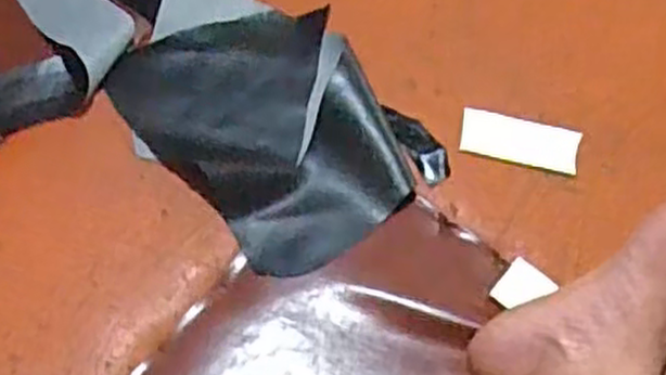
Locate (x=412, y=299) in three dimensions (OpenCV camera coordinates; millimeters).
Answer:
(70, 99, 753)

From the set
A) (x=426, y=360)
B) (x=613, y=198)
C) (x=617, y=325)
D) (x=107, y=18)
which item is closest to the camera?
(x=617, y=325)

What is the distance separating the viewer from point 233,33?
925 mm

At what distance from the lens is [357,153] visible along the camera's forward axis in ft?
2.711

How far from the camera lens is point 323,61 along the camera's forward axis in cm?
89.1

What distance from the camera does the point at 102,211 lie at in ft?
2.554

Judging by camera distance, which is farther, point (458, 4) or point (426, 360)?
point (458, 4)

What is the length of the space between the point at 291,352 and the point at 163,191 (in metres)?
0.206

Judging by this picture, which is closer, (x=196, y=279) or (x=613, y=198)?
(x=196, y=279)

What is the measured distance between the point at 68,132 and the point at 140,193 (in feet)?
0.354

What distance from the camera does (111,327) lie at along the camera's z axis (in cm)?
71.4

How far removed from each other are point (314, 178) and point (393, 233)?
0.093 metres

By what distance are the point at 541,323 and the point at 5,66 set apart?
0.623 m

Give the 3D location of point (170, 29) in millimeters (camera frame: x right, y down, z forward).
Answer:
(-178, -173, 920)

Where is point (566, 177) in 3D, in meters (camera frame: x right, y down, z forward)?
(0.226, -0.010, 0.840)

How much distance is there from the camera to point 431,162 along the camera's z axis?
0.837 m

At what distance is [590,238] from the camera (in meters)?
0.799

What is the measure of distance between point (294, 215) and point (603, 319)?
0.320m

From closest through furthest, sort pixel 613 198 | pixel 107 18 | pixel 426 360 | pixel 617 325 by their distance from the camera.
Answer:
1. pixel 617 325
2. pixel 426 360
3. pixel 613 198
4. pixel 107 18

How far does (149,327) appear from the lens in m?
0.718

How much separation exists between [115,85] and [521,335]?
50.0 cm

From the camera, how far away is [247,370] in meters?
0.699

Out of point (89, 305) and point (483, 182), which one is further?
point (483, 182)
